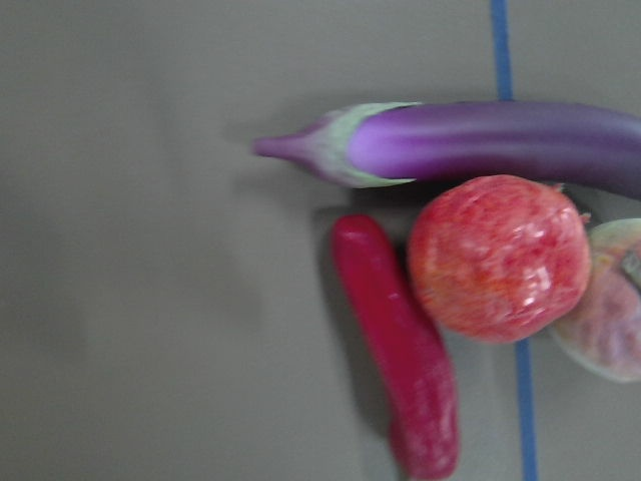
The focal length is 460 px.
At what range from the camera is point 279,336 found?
9.68 inches

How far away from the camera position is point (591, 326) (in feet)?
0.751

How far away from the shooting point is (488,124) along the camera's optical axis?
0.220 meters

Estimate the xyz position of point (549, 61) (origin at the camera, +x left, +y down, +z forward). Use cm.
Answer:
(-13.0, -10.3, 26.3)

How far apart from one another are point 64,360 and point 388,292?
0.160 metres

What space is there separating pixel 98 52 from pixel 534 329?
232mm

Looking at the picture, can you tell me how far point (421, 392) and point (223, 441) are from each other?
107mm

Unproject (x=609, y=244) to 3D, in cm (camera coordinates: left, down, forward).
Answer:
(-14.6, 0.1, 23.5)

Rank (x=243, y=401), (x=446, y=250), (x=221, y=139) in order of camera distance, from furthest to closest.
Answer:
1. (x=243, y=401)
2. (x=221, y=139)
3. (x=446, y=250)

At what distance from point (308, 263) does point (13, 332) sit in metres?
0.143

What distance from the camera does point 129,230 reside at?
0.223 m

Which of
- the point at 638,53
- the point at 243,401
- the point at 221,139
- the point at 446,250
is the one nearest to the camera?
the point at 446,250

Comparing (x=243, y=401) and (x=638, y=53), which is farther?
(x=638, y=53)

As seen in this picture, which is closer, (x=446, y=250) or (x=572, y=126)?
(x=446, y=250)

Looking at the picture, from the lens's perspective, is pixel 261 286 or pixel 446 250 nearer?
pixel 446 250

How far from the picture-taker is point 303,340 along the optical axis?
249 millimetres

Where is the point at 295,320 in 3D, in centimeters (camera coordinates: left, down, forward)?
(1.3, 4.1, 24.6)

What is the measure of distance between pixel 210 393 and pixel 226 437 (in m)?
0.027

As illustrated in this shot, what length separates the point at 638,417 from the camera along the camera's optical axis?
0.313 m

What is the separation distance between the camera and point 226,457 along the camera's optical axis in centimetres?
24.9

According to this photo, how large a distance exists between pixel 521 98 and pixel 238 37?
158mm

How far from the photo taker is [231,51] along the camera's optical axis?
22.3 cm

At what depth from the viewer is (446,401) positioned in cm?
23.7
